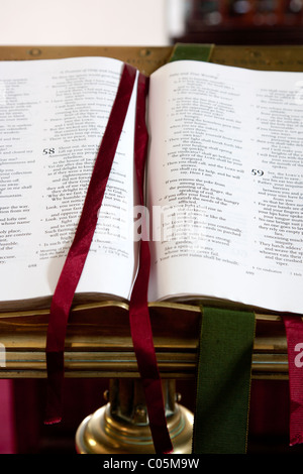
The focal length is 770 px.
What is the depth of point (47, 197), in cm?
84.7
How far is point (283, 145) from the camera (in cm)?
90.2
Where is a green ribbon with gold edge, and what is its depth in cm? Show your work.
Pixel: (221, 355)
Edges: (197, 46), (227, 452)
Size in pixels = sqrt((227 - 197)^2 + (452 - 46)^2) = 407 px
True size ≈ 41.6 cm
Distance from the camera = focal length * true size / size in pixels = 770 * 41.6 / 407 = 78.7 cm
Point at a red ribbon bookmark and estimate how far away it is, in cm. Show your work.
Pixel: (78, 264)
Edges: (126, 65), (157, 452)
Size in pixels = sqrt((157 - 126)^2 + (452 - 65)^2) = 388 px
True size ≈ 39.4 cm
Distance from the camera = focal length * true size / size in pixels = 770 * 39.4 / 388 = 78.2 cm
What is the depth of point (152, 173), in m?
0.88
